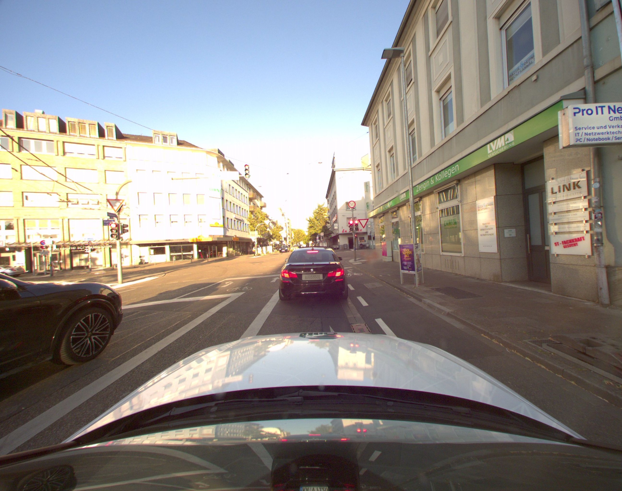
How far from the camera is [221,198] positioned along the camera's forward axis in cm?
3711

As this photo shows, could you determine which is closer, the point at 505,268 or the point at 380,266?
the point at 505,268

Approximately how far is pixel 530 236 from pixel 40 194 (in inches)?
1755

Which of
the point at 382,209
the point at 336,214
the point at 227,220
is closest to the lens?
the point at 382,209

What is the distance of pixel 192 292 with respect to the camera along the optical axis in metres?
8.04

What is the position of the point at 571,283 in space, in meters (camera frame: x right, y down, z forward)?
(5.10, 0.79, 4.64)

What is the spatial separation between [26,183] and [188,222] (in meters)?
17.2

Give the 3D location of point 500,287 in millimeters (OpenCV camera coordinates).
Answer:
(4685, 1088, 5897)

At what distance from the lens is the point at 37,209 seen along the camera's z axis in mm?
27510

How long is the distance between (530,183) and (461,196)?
1.87 meters

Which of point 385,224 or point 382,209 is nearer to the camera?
point 382,209

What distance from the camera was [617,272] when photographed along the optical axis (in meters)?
3.89

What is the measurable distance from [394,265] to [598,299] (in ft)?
28.2

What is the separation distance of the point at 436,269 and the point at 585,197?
579 cm

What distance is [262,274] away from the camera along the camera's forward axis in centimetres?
1289

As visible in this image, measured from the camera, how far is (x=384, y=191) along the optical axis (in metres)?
16.2

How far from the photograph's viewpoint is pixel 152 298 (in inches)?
293

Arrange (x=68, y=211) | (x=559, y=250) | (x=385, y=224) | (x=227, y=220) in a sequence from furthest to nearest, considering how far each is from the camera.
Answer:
(x=227, y=220)
(x=68, y=211)
(x=385, y=224)
(x=559, y=250)

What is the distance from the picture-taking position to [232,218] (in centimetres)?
4245

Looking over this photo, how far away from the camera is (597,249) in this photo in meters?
4.08

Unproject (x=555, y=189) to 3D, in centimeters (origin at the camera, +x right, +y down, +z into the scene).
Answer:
(495, -110, 479)

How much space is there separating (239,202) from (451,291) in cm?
4611

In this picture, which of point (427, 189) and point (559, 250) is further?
point (427, 189)
